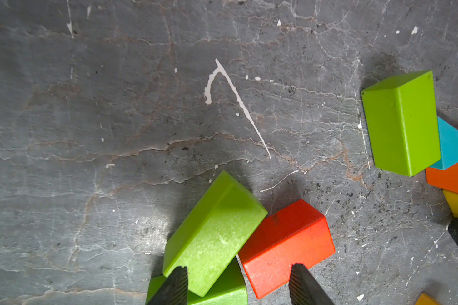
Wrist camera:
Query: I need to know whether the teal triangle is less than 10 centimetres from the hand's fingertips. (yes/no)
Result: no
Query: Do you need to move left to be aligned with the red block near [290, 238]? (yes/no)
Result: no
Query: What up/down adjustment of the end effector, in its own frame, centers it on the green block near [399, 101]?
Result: up 6.1 centimetres
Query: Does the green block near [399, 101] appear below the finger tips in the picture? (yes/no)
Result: no
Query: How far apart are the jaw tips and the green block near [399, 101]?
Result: 13.7 centimetres
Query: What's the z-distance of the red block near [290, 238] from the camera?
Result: 13.0 centimetres
